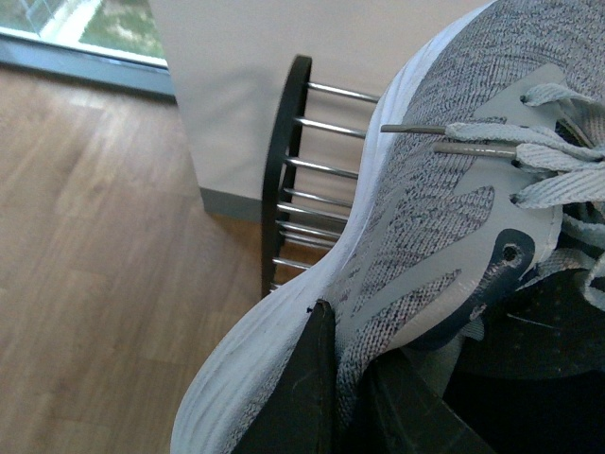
The real-world distance between point (224, 432) and point (131, 237) is approximately 0.766 metres.
Between point (83, 375) and point (208, 189), the more distant from the lens is point (208, 189).
The estimated depth of point (198, 113) from the camera is 0.823 metres.
Point (208, 189) and point (198, 113) are 0.166 metres apart.
The camera's distance to point (224, 432) comes out to 0.107 metres.
